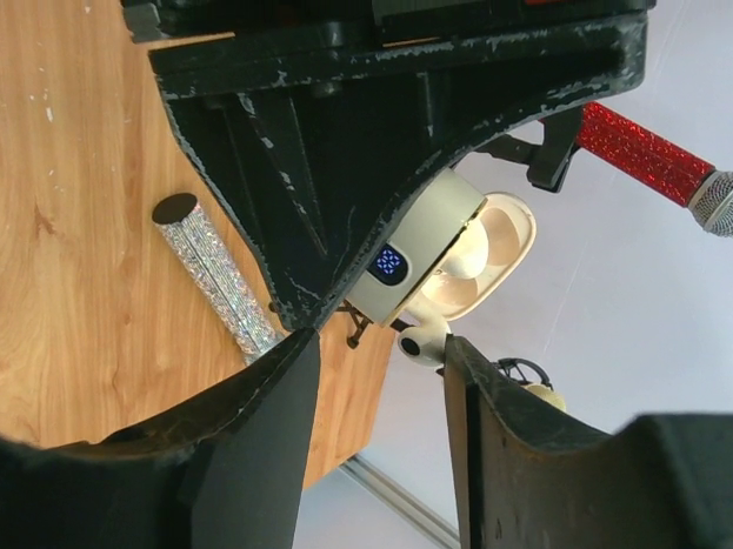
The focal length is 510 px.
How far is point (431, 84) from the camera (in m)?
0.09
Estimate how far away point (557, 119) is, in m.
0.46
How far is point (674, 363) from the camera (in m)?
0.60
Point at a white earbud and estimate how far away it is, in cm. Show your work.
Location: (424, 337)
Endpoints: (417, 362), (433, 305)
Size in the image = √((433 - 417)² + (362 - 305)²) = 59 px
Real size ≈ 1.8 cm
Depth = focal length · real size / size in the image = 510 · 1.8 / 59 = 15.6 cm
